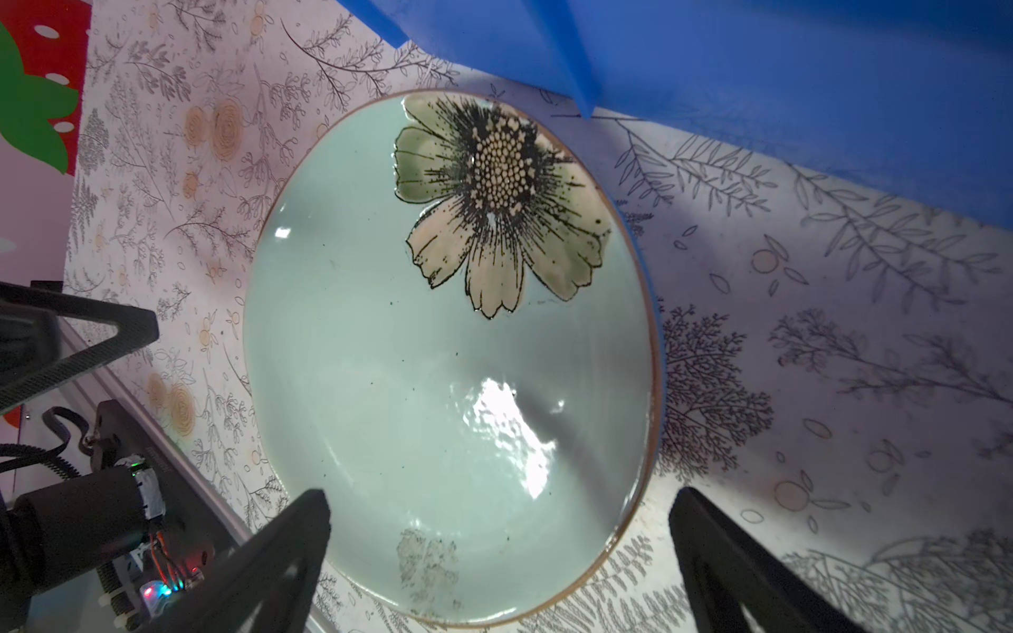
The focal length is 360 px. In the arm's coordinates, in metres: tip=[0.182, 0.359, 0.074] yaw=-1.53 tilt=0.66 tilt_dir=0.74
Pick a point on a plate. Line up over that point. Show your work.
Plate: at (451, 333)
Where the gripper would land: (546, 455)
Error right in the image ≈ -0.041 m
Error up in the image ≈ 0.042 m
Image right, in the arm's axes = (cos(yaw), sin(yaw)) = (cos(-1.53), sin(-1.53)) = (0.041, -0.999)
Image up, in the arm's axes = (-sin(yaw), cos(yaw)) = (0.999, 0.041)
Move = error right * image right + error up * image up = -0.041 * (0.041, -0.999) + 0.042 * (0.999, 0.041) = (0.040, 0.043) m
Target = tip + move = (0.182, 0.359) + (0.040, 0.043) = (0.222, 0.402) m
Length of the move = sqrt(0.040^2 + 0.043^2) = 0.059 m
Lined up before moving (within 0.02 m)? 0.059 >= 0.02, so no
